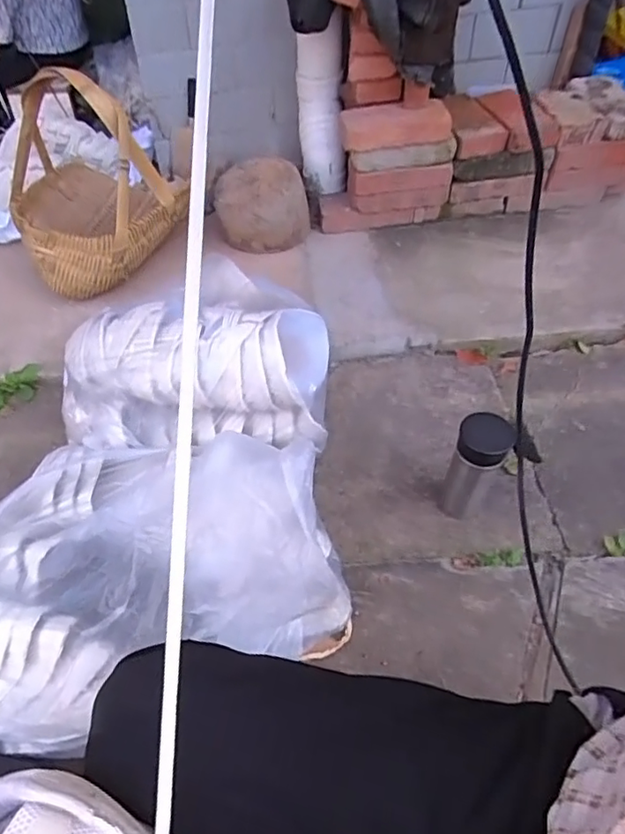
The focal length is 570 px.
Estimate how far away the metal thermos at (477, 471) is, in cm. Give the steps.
Opposite edges: (491, 412), (459, 519)
Actual size across the view ≈ 17.8 cm
Size in pixels = √((491 - 459)² + (519 - 412)²) = 112 px
Depth = focal length × actual size / size in pixels = 570 × 17.8 / 112 = 90.6 cm
